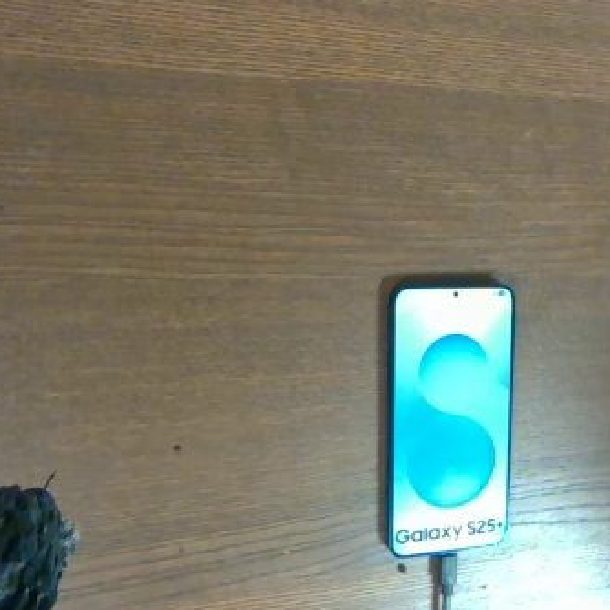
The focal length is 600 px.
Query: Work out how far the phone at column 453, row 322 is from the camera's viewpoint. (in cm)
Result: 33.7 centimeters
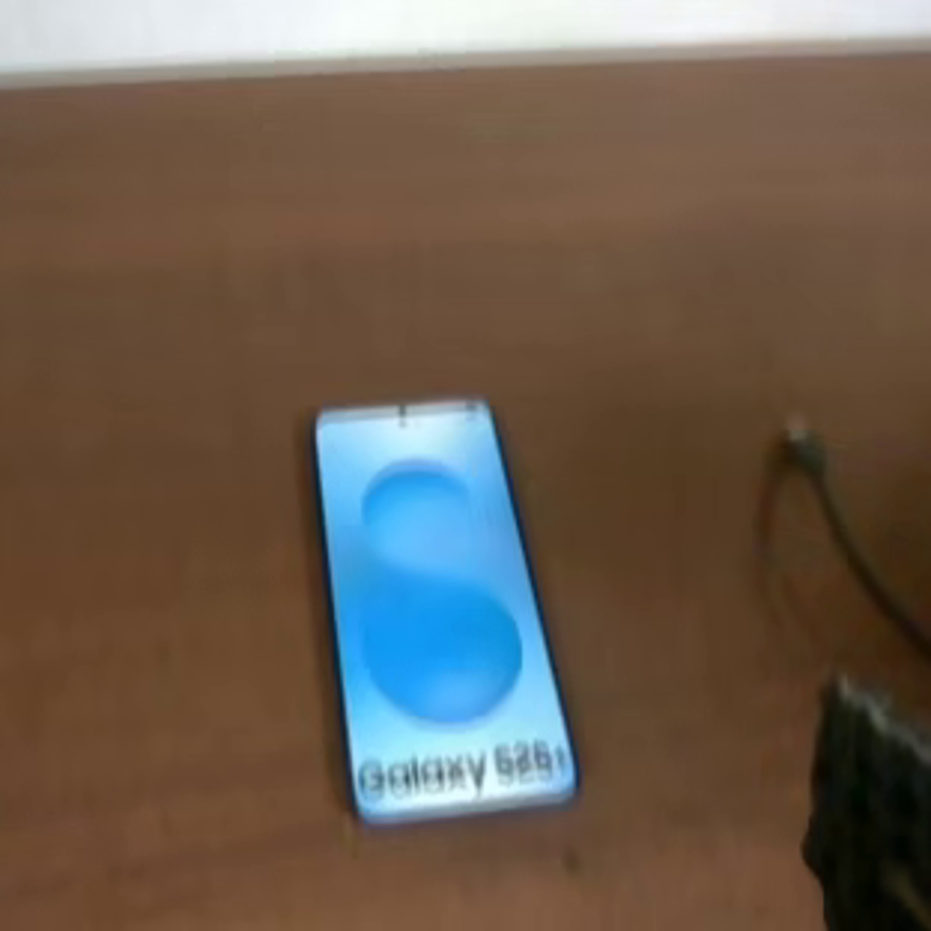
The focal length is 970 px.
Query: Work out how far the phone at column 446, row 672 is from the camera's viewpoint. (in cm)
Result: 33.3 centimeters
